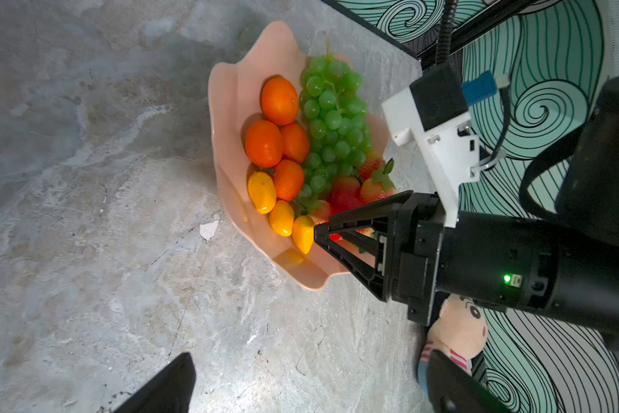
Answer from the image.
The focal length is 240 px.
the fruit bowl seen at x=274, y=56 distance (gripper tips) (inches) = 10.1
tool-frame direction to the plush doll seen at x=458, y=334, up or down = down
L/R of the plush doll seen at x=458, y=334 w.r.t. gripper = right
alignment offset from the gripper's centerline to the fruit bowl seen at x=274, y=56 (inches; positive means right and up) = [-1.3, 4.6]
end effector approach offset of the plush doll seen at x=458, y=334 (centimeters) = 21.6
